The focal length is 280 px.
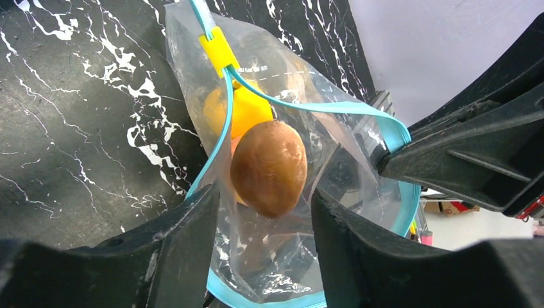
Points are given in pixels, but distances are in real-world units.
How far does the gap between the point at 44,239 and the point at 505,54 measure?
357 millimetres

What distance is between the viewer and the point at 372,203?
0.597 ft

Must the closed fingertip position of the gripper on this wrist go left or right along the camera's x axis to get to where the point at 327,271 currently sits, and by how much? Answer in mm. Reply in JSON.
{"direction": "right", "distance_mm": 25}

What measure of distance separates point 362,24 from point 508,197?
0.562m

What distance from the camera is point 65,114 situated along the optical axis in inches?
9.59

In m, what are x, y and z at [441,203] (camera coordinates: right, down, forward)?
(1.759, 0.476, 2.778)

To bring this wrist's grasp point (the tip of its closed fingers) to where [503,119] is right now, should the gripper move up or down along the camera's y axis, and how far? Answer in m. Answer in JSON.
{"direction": "up", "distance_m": 0.037}

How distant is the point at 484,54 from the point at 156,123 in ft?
2.002

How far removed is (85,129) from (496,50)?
2.224ft

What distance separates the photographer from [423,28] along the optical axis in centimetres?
56.6

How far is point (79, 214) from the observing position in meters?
0.250

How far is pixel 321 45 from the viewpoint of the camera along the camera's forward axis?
514 mm

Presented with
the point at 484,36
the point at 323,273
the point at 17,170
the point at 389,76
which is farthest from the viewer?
the point at 389,76

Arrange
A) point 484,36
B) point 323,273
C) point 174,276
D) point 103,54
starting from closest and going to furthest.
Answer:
point 174,276 < point 323,273 < point 103,54 < point 484,36

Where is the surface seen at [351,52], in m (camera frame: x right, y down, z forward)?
(0.182, -0.222, 0.592)

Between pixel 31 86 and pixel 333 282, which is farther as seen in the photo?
pixel 31 86

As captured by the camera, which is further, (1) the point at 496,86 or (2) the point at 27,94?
(2) the point at 27,94

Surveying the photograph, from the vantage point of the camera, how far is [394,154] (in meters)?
0.147

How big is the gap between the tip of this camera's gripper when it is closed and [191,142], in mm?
204

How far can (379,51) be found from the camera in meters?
0.641

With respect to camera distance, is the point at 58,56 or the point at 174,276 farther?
the point at 58,56

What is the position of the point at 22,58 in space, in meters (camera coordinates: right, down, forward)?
(-0.200, -0.080, 0.224)

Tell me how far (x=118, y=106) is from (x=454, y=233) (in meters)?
3.034

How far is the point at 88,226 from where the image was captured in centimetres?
25.5

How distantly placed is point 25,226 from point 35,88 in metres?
0.115

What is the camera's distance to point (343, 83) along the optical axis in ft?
1.857

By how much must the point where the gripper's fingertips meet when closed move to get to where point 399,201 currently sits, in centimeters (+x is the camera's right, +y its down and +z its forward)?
(8.8, 1.1, 3.0)
